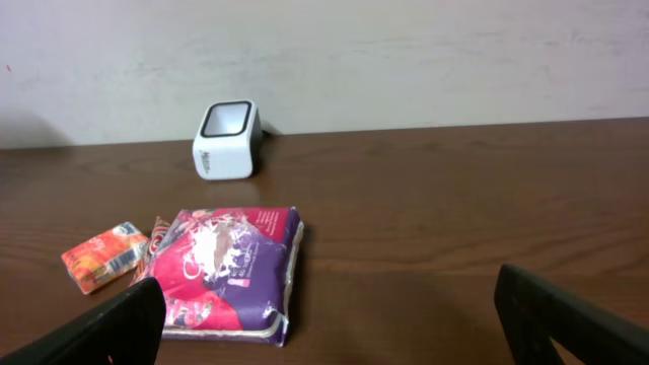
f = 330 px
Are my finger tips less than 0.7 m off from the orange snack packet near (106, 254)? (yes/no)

yes

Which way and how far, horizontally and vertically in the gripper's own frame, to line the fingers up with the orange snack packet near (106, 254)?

left: 0.218 m; down: 0.133 m

